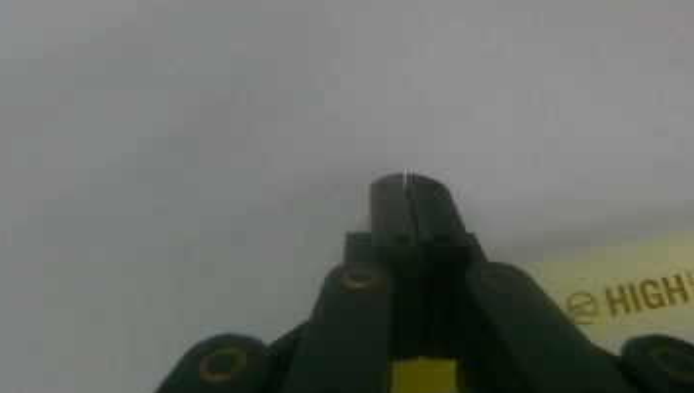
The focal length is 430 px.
The surface at <481, 261> and the surface at <100, 182>: which of them is farther from the lens? Answer: the surface at <100, 182>
In this photo, does the surface at <182, 241> lie less than 6 centimetres from the point the shot was taken from? (yes/no) Answer: no
How far away does the surface at <28, 327> sit from the point where this was shot? Don't use digits. Answer: eleven centimetres
What depth does the camera see the surface at <497, 204> at? Don't use digits. Answer: twelve centimetres
Which has the larger depth value, the surface at <667, 280> or the surface at <687, 388>? Answer: the surface at <667, 280>
What distance is there between the surface at <687, 388> and the surface at <28, 327>? Don't use digits. Answer: fourteen centimetres
